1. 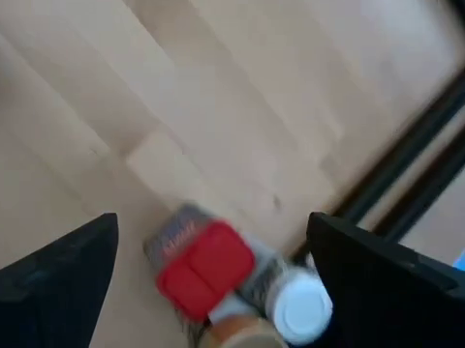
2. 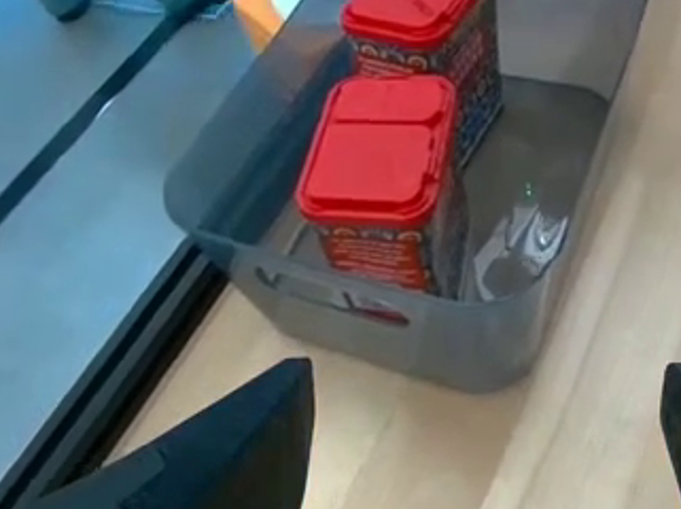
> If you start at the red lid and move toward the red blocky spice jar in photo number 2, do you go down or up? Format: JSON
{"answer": "up"}
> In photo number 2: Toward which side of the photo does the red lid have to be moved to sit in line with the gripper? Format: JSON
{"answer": "right"}
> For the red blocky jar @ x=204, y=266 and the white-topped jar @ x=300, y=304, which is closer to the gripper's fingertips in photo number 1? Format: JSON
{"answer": "red blocky jar"}
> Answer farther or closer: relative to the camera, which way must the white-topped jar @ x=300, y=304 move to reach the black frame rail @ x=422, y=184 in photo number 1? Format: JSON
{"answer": "farther"}
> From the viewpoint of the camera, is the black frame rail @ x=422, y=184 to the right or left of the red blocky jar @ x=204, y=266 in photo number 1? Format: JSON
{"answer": "right"}
